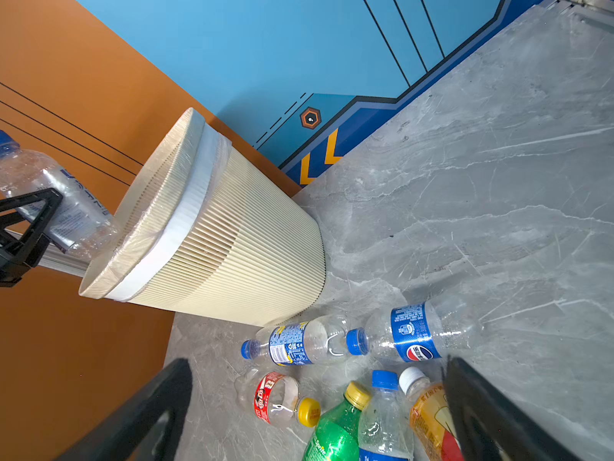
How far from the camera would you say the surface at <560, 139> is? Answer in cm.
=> Estimated at 30.4 cm.
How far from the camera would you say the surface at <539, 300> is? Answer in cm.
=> Estimated at 26.0 cm.
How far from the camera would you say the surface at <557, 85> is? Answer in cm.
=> Estimated at 33.1 cm.
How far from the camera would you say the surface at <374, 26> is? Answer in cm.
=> Estimated at 43.2 cm.
